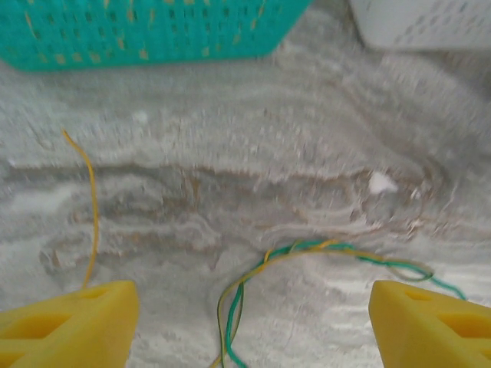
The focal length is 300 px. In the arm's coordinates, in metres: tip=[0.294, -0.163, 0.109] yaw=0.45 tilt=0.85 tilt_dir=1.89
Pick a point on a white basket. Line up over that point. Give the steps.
White basket: at (403, 24)
Going straight down, the gripper lands at: (230, 303)
Error right in the image ≈ 0.119 m
Error up in the image ≈ 0.191 m
Image right, in the arm's axes = (cos(yaw), sin(yaw)) = (cos(0.45), sin(0.45)) = (0.900, 0.435)
Image up, in the arm's axes = (-sin(yaw), cos(yaw)) = (-0.435, 0.900)
Move = error right × image right + error up × image up = 0.119 × (0.900, 0.435) + 0.191 × (-0.435, 0.900) = (0.024, 0.224) m
Target = tip + move = (0.294, -0.163) + (0.024, 0.224) = (0.318, 0.061) m
Distance to move = √(0.024² + 0.224²) = 0.225 m
Lined up before moving (within 0.02 m)? 0.225 ≥ 0.02, so no
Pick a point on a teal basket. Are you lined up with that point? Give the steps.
Teal basket: at (47, 34)
Going straight down, the gripper lands at: (230, 303)
Error right in the image ≈ -0.112 m
Error up in the image ≈ 0.140 m
Image right, in the arm's axes = (cos(yaw), sin(yaw)) = (cos(0.45), sin(0.45)) = (0.900, 0.435)
Image up, in the arm's axes = (-sin(yaw), cos(yaw)) = (-0.435, 0.900)
Move = error right × image right + error up × image up = -0.112 × (0.900, 0.435) + 0.140 × (-0.435, 0.900) = (-0.162, 0.077) m
Target = tip + move = (0.294, -0.163) + (-0.162, 0.077) = (0.132, -0.086) m
Distance to move = √((-0.162)² + 0.077²) = 0.179 m
Lined up (within 0.02 m)? 0.179 ≥ 0.02, so no
